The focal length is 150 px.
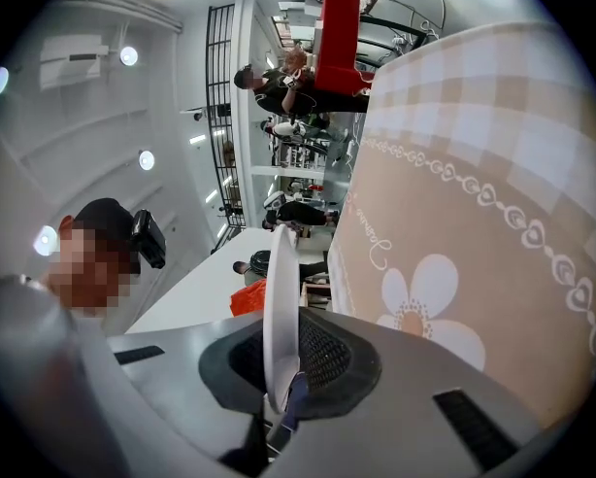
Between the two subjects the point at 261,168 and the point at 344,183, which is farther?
the point at 261,168

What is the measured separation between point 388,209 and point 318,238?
2.639 meters

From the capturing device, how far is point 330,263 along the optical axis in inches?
21.75

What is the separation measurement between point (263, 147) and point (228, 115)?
5.053 ft

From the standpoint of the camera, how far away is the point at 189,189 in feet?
14.870

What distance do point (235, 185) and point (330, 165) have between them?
336.6 cm

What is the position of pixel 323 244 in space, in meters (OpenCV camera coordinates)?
(0.515, 0.107, 2.900)

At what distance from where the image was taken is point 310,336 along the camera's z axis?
86mm

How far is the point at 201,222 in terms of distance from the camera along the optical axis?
5.538 meters

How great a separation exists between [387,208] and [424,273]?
4.87 inches

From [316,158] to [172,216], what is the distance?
552.0cm

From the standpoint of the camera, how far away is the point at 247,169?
13.755 feet

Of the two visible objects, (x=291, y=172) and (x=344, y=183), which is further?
(x=291, y=172)

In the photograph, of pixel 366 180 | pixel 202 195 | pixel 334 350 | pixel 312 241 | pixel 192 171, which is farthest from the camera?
pixel 202 195

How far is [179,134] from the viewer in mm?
3228

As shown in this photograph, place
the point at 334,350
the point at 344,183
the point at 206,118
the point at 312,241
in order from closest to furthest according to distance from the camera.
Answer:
the point at 334,350, the point at 344,183, the point at 312,241, the point at 206,118

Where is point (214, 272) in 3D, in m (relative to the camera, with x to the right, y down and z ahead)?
(-1.660, 0.673, 2.629)

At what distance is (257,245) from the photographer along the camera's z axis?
3213 millimetres

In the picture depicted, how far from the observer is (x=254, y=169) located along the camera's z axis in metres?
4.204

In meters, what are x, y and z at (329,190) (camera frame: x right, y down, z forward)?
(0.794, -1.203, 3.518)

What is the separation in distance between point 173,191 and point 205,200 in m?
1.317

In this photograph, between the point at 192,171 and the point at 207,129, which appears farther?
the point at 192,171

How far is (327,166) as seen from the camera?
3.867 metres
